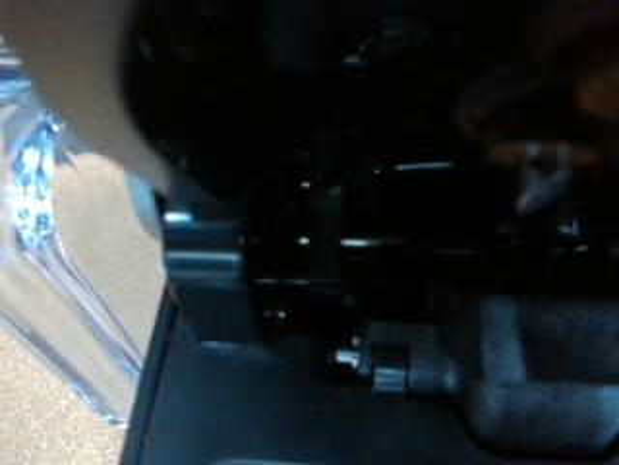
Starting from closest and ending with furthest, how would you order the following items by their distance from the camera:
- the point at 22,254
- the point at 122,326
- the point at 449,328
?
the point at 449,328
the point at 22,254
the point at 122,326

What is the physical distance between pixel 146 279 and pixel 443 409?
1.176 feet

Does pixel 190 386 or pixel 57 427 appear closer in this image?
pixel 190 386

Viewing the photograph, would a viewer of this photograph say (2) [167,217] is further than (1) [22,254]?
No

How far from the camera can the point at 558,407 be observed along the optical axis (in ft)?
0.264

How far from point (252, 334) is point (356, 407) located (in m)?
0.019

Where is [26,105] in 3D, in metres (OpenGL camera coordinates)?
(-0.063, 0.027, -0.128)

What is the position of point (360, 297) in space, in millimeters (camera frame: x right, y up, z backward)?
(7, -11, -98)

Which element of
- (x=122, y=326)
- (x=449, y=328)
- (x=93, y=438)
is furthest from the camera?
(x=93, y=438)

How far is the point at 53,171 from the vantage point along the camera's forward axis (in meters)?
0.124

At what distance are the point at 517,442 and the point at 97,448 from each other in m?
0.326

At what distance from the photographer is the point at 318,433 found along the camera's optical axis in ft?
0.277

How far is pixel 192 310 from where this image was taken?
86mm

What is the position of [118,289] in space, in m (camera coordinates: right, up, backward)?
(-0.139, -0.040, -0.413)

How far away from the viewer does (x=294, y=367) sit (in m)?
0.090

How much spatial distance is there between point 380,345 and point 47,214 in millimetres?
77

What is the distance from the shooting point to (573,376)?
0.193 feet

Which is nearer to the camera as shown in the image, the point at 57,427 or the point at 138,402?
the point at 138,402

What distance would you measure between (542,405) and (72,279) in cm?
10.2

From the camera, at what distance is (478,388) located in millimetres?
84

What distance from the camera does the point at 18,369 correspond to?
38.3 cm

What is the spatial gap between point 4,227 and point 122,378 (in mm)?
66

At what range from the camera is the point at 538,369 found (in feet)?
0.194
